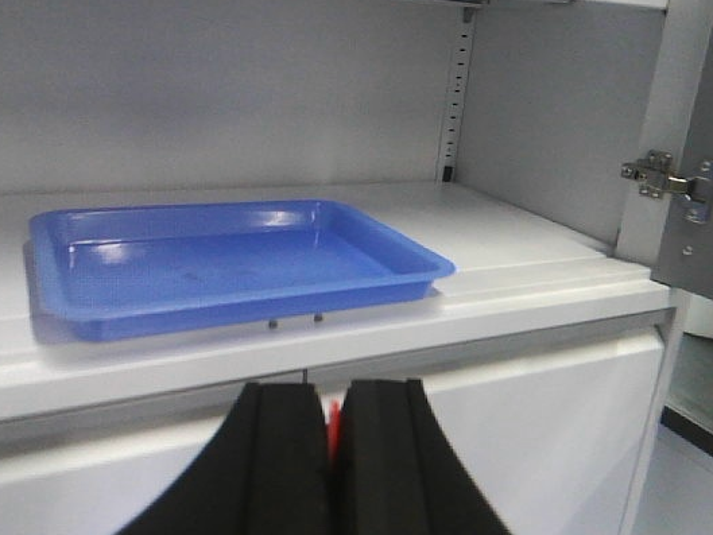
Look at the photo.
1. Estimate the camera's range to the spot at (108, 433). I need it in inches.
18.4 inches
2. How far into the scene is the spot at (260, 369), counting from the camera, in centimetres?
49.8 centimetres
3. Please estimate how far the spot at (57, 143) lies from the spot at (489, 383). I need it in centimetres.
56.8 centimetres
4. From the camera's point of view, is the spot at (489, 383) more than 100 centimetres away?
No
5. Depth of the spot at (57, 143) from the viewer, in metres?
0.786 metres
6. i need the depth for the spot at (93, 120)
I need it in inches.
31.3 inches
